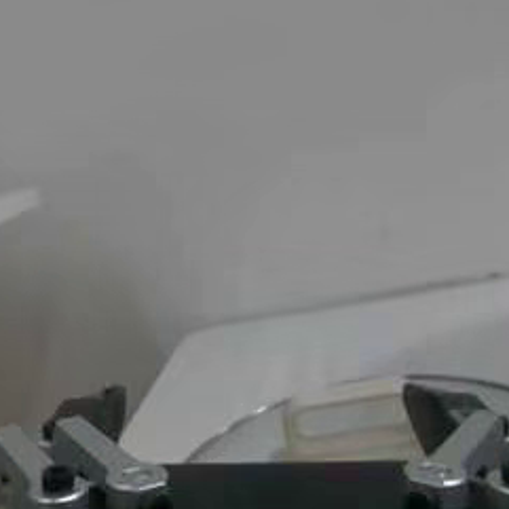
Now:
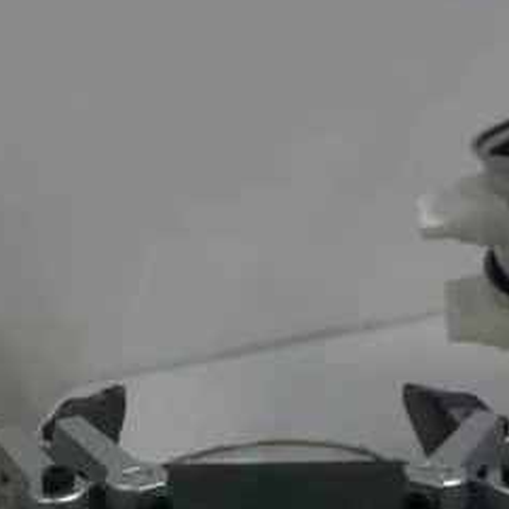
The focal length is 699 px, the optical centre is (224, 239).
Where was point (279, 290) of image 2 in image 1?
[404, 237]
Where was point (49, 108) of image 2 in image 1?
[181, 57]
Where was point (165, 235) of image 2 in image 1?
[291, 181]
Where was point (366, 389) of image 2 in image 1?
[498, 332]
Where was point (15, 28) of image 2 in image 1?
out of view
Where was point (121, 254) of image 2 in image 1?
[247, 200]
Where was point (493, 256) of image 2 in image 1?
out of view
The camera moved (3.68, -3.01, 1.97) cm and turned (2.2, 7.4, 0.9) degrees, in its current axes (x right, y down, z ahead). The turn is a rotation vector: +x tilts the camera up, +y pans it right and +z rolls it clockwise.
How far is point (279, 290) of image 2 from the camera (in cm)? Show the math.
Same point in image 1: (404, 237)
Lens distortion: small
With the camera's turn undone = (404, 237) rotated by (-2.2, -7.4, -0.9) degrees = (311, 262)
Parallax in x = 311 - 279 = 32 px
Pixels from centre = 311 - 224 = 87 px
Depth = (focal length × move right - pixels from centre × move ahead) / parallax = (699 × 3.68 - 87 × 1.97) / 32 = (2572.32 - 171.39) / 32 = 2400.93 / 32 = 75.0 cm
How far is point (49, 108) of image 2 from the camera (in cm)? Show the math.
Same point in image 1: (181, 57)
Lens distortion: small
With the camera's turn undone = (181, 57) rotated by (-2.2, -7.4, -0.9) degrees = (87, 84)
Parallax in x = 87 - 49 = 38 px
Pixels from centre = 87 - 224 = -137 px
Depth = (focal length × move right - pixels from centre × move ahead) / parallax = (699 × 3.68 - (-137) × 1.97) / 38 = (2572.32 - (-269.89)) / 38 = 2842.21 / 38 = 74.8 cm
